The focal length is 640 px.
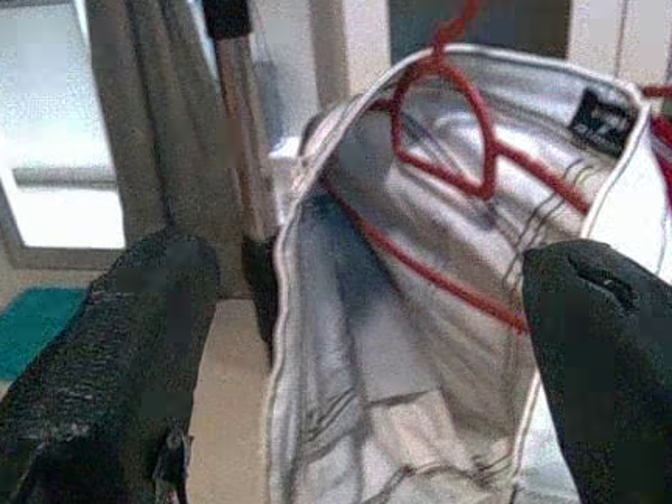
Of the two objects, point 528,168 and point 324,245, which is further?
point 324,245

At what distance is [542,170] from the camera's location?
0.305 metres

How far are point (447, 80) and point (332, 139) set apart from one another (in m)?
0.066

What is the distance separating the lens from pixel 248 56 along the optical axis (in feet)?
1.043

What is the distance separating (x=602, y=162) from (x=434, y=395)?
0.923ft

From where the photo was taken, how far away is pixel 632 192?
0.825ft

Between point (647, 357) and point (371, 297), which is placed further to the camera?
point (371, 297)

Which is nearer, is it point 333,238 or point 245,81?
point 245,81

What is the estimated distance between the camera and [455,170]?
0.348 meters

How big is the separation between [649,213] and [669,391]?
0.205m

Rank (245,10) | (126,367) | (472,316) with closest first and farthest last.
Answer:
(126,367), (245,10), (472,316)

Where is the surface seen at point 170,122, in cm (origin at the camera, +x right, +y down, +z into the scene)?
(-32.7, -25.7, 124.0)

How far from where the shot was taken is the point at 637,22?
2.641 feet

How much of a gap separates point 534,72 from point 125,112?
3.515 feet

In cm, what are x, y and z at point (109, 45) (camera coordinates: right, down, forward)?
(-42.8, -39.0, 117.3)

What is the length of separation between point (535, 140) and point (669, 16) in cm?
62.7

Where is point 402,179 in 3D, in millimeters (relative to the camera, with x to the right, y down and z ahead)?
(39, -42, 371)

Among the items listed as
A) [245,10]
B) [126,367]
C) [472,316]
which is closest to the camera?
[126,367]

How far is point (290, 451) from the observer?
0.390m

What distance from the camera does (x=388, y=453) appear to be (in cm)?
49.8

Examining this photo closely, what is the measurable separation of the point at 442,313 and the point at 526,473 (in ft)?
0.671

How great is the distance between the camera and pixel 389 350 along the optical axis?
50.6 cm

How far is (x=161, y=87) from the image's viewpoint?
1.210 m
